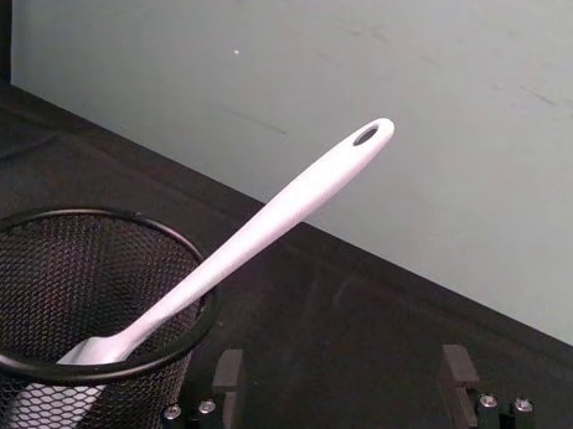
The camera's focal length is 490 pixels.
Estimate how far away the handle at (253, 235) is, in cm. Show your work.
Real size ≈ 13.6 cm
Edge pixels: (120, 344), (392, 123)
Apparent size = √((392 − 120)² + (344 − 123)²) = 350 px
Depth = focal length × real size ÷ apparent size = 490 × 13.6 ÷ 350 = 19.0 cm
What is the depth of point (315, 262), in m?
0.398
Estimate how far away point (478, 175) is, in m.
0.694
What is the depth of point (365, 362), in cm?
32.5
